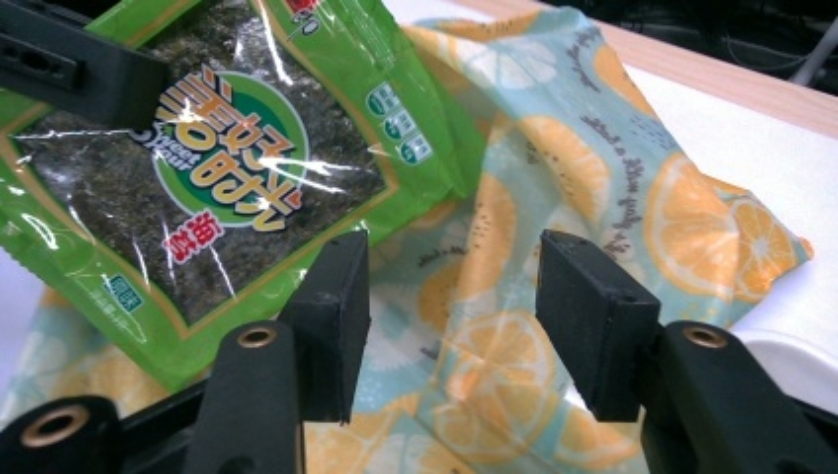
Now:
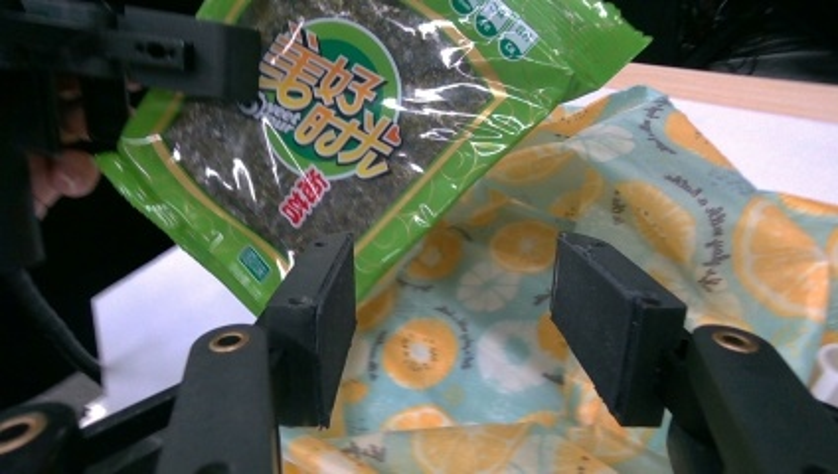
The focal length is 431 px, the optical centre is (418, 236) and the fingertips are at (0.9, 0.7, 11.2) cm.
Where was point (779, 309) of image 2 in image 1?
[685, 284]
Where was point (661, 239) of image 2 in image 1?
[569, 191]
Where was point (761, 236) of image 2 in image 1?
[677, 197]
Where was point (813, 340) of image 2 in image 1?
[720, 321]
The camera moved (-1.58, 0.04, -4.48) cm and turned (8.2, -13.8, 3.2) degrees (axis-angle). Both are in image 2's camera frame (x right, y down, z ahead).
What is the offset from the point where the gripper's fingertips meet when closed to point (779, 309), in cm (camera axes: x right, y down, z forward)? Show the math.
Same point in image 1: (685, 284)
Lens distortion: small
With the camera's turn undone = (685, 284) rotated by (-8.2, 13.8, -3.2) degrees = (874, 344)
Parallax in x = 874 - 779 = 95 px
Pixels from centre = 874 - 418 = 456 px
Depth = (focal length * move right - pixels from centre * move ahead) / parallax = (431 * (-1.58) - 456 * (-4.48)) / 95 = (-680.98 - (-2042.88)) / 95 = 1361.9 / 95 = 14.3 cm
Right of the camera = (x - centre x) * depth / focal length = (779 - 418) * 14.3 / 431 = 12.0 cm
Down from the camera = (y - centre y) * depth / focal length = (309 - 236) * 14.3 / 431 = 2.4 cm
From the fingertips = (right, down, depth) - fingertips = (12.0, 2.4, 14.3) - (0.9, 0.7, 11.2) = (11.1, 1.7, 3.1) cm
If I closed now, would that point be between the fingertips? no
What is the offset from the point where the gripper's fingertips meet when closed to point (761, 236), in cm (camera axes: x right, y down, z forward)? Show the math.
Same point in image 1: (677, 197)
Lens distortion: small
With the camera's turn undone = (677, 197) rotated by (-8.2, 13.8, -3.2) degrees = (842, 237)
Parallax in x = 842 - 761 = 81 px
Pixels from centre = 842 - 418 = 424 px
Depth = (focal length * move right - pixels from centre * move ahead) / parallax = (431 * (-1.58) - 424 * (-4.48)) / 81 = (-680.98 - (-1899.52)) / 81 = 1218.54 / 81 = 15.0 cm
Right of the camera: about 12.1 cm
Down from the camera: about 0.0 cm
From the fingertips = (right, down, depth) - fingertips = (12.1, 0.0, 15.0) - (0.9, 0.7, 11.2) = (11.2, -0.7, 3.8) cm
If I closed now, would that point be between the fingertips? no
